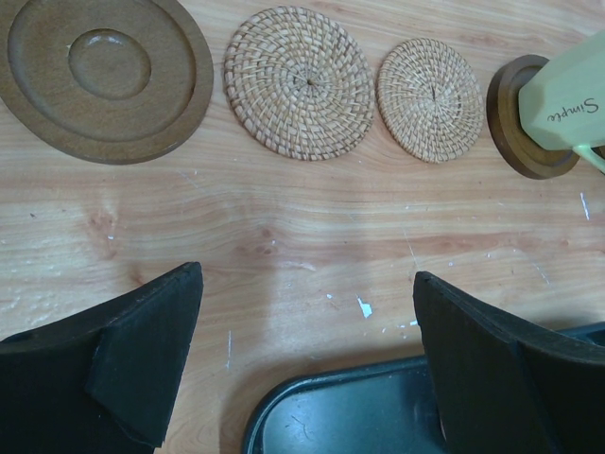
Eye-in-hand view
[INFO] the surface at (43, 340) z distance from camera: 7 cm
[INFO] the surface at (576, 268) distance from lens: 33 cm
[INFO] line length the surface at (439, 53) to the surface at (324, 52): 10 cm
[INFO] estimated 3D distance, the surface at (43, 340) to the surface at (130, 96): 17 cm
[INFO] the surface at (52, 407) depth estimate: 6 cm
[INFO] depth to the surface at (324, 52): 25 cm
